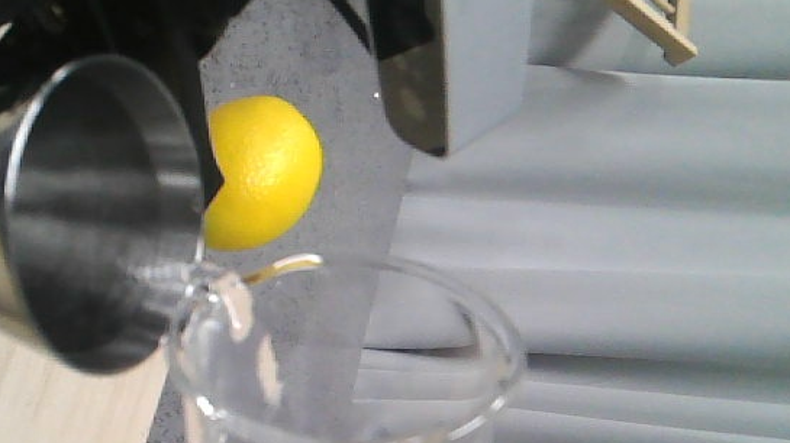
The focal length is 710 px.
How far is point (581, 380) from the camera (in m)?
0.658
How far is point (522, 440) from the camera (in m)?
0.616
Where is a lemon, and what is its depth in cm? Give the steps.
Position in the image: (265, 144)
Opposite edges: (261, 244), (268, 96)
Apparent size = sqrt((268 - 261)**2 + (244 - 96)**2) = 148 px
Real size ~ 7.0 cm
Depth = focal length * real size / apparent size = 710 * 7.0 / 148 = 33.6 cm
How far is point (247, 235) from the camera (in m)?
0.323
